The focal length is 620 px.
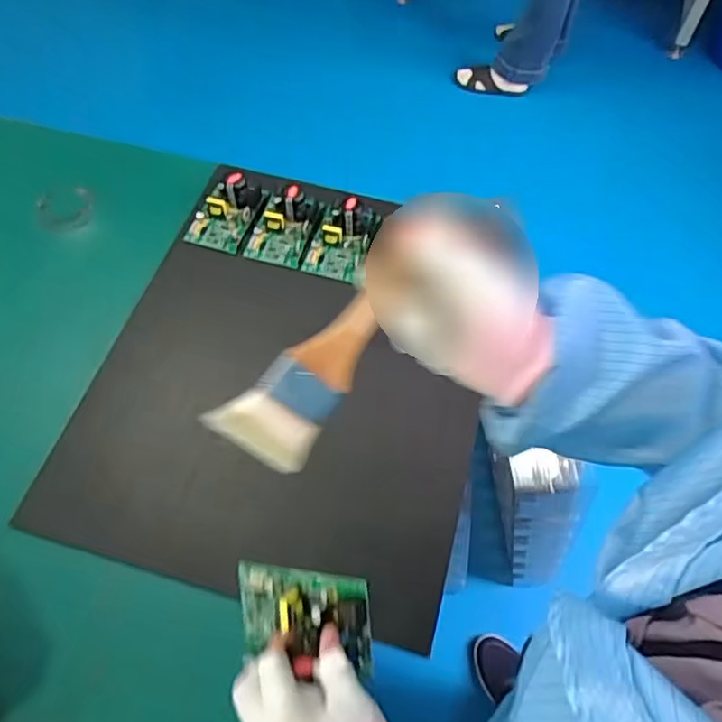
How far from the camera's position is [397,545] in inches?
24.38

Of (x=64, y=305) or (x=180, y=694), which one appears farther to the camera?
(x=64, y=305)

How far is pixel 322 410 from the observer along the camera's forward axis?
37.7 cm

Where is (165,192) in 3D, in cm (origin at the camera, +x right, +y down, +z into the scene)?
(-26.2, -22.6, 83.1)

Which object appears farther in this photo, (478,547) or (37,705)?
(478,547)

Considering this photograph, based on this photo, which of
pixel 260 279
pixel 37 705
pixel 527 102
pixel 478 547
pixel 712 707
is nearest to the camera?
pixel 712 707

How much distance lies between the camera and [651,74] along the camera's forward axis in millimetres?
1760

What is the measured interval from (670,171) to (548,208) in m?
0.377

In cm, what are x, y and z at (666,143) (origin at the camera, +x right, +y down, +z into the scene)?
(91.0, -64.6, 184.4)

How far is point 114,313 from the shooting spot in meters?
0.770

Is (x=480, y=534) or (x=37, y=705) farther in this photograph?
(x=480, y=534)

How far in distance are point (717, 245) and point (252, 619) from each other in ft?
6.442

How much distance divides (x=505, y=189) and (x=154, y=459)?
72.01 inches

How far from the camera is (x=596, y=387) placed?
343 millimetres

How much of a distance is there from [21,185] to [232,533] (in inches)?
20.69

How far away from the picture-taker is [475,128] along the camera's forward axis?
82.11 inches

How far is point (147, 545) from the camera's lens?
600mm

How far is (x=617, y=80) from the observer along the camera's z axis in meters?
1.766

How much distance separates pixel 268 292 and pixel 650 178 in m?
1.628

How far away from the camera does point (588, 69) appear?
1743 millimetres

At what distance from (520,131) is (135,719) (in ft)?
6.124

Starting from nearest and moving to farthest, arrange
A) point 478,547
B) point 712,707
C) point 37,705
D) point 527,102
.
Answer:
point 712,707
point 37,705
point 478,547
point 527,102

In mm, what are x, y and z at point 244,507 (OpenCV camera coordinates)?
(-117, 147, 620)
